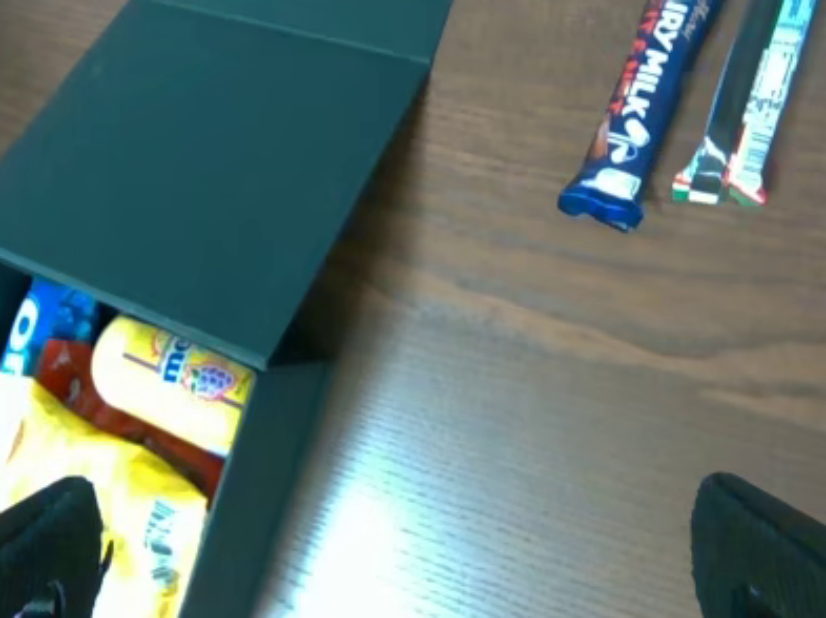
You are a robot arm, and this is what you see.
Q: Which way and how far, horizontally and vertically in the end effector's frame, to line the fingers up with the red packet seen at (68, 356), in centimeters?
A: 18.2 cm left, 12.9 cm down
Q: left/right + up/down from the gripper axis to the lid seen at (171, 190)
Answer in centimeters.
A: 11.0 cm left, 3.1 cm down
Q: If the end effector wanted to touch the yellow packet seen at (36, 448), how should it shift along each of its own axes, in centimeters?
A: 18.2 cm left, 15.4 cm down, 20.8 cm forward
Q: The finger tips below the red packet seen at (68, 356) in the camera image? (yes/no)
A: Yes
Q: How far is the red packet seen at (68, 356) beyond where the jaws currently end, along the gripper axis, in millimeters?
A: 259 mm
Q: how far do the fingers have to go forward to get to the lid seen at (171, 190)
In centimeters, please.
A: 25.8 cm
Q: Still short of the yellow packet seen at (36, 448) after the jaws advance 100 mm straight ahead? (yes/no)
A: Yes
